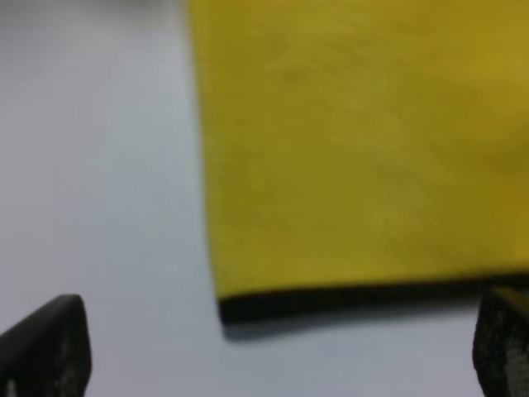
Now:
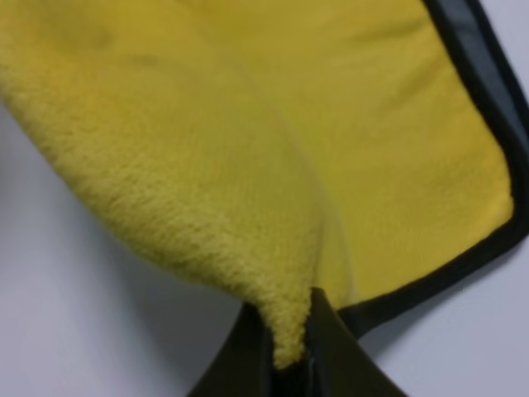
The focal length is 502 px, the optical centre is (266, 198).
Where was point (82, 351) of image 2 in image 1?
[83, 238]
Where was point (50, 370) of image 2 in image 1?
[45, 250]
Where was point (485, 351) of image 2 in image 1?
out of view
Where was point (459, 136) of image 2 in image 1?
out of view
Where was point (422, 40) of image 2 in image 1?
out of view
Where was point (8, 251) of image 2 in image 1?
[31, 114]
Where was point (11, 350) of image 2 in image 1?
[11, 218]
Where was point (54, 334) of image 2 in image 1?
[59, 213]
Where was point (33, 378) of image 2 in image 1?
[26, 253]
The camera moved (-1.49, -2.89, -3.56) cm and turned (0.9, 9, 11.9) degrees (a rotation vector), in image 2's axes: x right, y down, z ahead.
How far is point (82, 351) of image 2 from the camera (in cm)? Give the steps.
Match in image 1: (83, 238)
Lens distortion: small
Without the rotation = (83, 238) rotated by (-0.9, -9, -11.9) degrees = (2, 297)
Shift in x = 2 − 82 = -80 px
Pixels from centre = 2 − 266 = -264 px
Depth = (focal length × move right − pixels from centre × move ahead) / shift = (502 × (-1.49) − (-264) × (-3.56)) / (-80) = (-747.98 − 939.84) / (-80) = -1687.82 / (-80) = 21.1 cm
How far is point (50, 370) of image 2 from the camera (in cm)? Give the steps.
Match in image 1: (45, 250)
Lens distortion: small
Without the rotation = (45, 250) rotated by (-0.9, -9, -11.9) degrees = (-39, 320)
Shift in x = -39 − 50 = -89 px
Pixels from centre = -39 − 266 = -305 px
Depth = (focal length × move right − pixels from centre × move ahead) / shift = (502 × (-1.49) − (-305) × (-3.56)) / (-89) = (-747.98 − 1085.8) / (-89) = -1833.78 / (-89) = 20.6 cm
